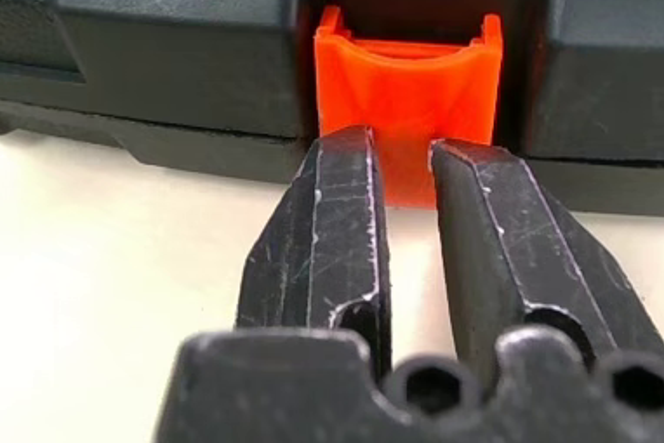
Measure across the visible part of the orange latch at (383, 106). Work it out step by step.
Real size ≈ 2.7 cm
Edges: (317, 104), (498, 112)
Size in pixels = √((498 − 317)² + (112 − 104)²) = 181 px
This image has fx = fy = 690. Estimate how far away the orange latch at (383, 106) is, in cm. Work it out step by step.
Distance from the camera = focal length × real size ÷ size in pixels = 690 × 2.7 ÷ 181 = 10.3 cm
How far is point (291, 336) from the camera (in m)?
0.058
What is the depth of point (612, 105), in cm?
9.8
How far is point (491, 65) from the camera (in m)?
0.096
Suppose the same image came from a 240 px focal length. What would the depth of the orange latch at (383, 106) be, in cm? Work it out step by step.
Distance from the camera = focal length × real size ÷ size in pixels = 240 × 2.7 ÷ 181 = 3.6 cm
